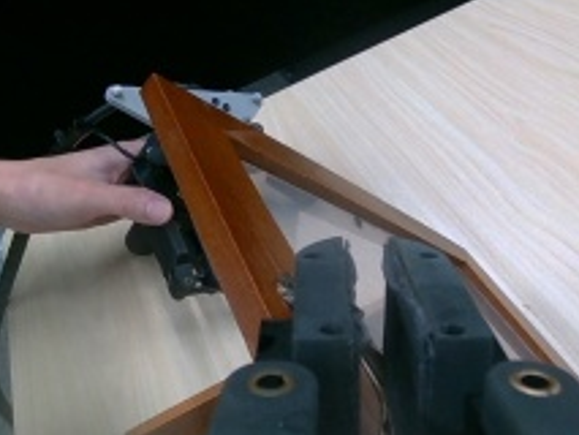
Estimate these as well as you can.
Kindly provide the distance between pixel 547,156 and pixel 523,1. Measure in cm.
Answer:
22.6 cm
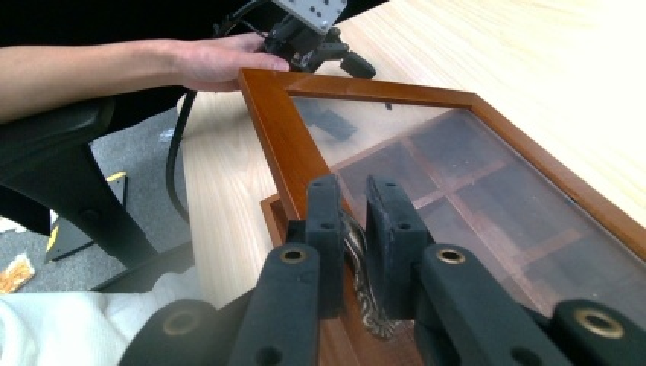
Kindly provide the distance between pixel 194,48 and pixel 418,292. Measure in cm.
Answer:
34.2 cm
